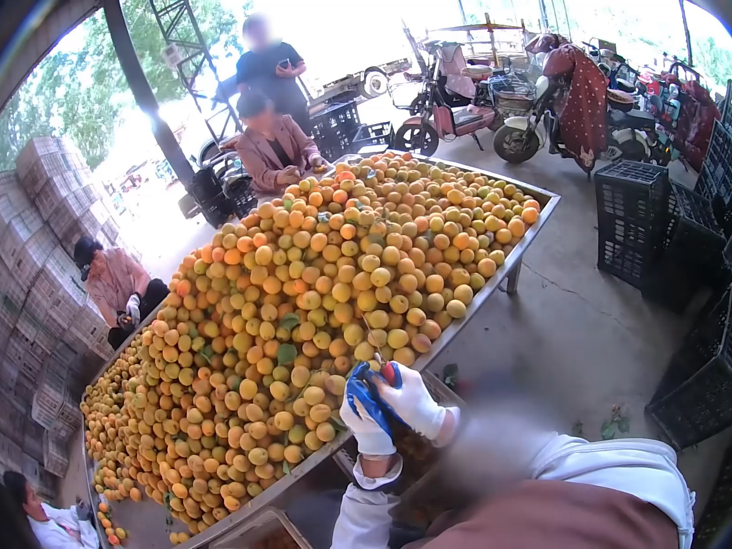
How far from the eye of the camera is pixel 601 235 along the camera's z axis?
0.921 meters

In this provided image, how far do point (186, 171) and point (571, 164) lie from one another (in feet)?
11.671

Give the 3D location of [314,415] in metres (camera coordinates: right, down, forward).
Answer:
(-0.106, 0.283, 0.508)

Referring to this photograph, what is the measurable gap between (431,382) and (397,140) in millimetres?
1931

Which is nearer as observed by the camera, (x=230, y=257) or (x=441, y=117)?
(x=230, y=257)

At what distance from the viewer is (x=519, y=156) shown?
1.712 meters

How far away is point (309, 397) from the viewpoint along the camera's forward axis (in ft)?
1.727

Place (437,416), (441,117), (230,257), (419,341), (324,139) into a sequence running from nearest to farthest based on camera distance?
(437,416) → (419,341) → (230,257) → (441,117) → (324,139)

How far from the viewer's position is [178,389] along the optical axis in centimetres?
59.3

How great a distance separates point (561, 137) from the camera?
131.7 centimetres

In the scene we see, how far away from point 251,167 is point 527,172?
6.080 ft

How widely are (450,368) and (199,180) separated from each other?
2.828 meters

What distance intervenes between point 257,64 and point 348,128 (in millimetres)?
1110

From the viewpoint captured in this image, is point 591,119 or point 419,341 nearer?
point 419,341

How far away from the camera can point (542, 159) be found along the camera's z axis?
171.2 centimetres

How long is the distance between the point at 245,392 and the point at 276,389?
0.084 m

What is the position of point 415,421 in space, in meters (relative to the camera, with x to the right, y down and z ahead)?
(0.073, 0.220, 0.375)

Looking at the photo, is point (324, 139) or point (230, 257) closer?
point (230, 257)

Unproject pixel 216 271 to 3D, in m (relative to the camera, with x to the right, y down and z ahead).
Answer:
(-0.402, -0.010, 0.679)

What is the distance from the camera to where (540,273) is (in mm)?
1137

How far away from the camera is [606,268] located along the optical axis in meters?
0.957

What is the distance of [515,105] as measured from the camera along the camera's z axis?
132.4 centimetres

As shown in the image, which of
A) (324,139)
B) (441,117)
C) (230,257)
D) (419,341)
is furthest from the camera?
(324,139)
